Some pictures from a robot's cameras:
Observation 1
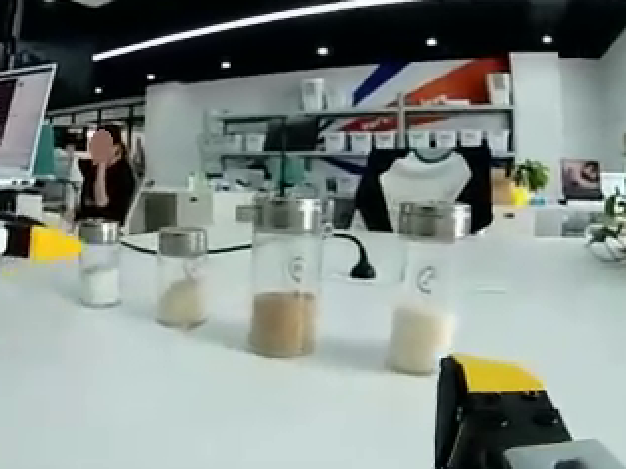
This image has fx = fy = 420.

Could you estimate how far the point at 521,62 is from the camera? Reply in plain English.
In camera coordinates, the point at 521,62 has a depth of 4.40 m.
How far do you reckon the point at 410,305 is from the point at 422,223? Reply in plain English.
A straight line from the point at 410,305 to the point at 422,223 would be 0.06 m long.
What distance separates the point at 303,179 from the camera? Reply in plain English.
In camera coordinates, the point at 303,179 has a depth of 4.09 m.
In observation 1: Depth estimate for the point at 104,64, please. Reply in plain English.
From the look of it, the point at 104,64 is 4.78 m from the camera.
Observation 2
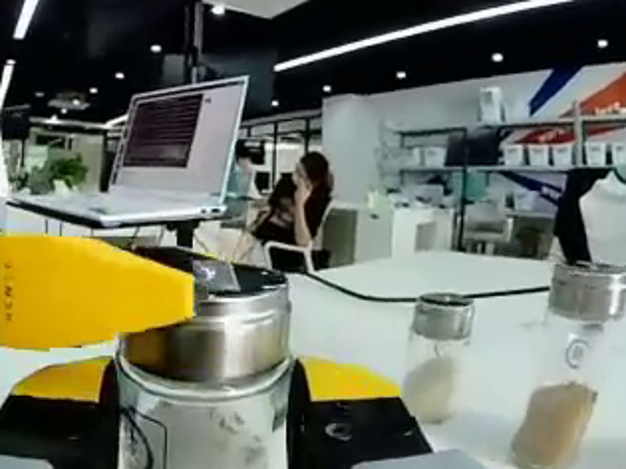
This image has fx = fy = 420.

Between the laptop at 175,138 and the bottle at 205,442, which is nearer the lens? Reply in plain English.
For the bottle at 205,442 versus the laptop at 175,138, closer to the camera is the bottle.
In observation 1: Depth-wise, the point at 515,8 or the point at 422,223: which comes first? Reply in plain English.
Between the point at 515,8 and the point at 422,223, the one that comes first in depth is the point at 422,223.
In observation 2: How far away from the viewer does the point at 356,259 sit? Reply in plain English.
The depth of the point at 356,259 is 3.69 m.
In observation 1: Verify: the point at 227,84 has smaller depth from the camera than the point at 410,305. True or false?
false
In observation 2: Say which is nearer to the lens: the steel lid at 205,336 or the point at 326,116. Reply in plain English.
Out of the steel lid at 205,336 and the point at 326,116, closest to the camera is the steel lid at 205,336.
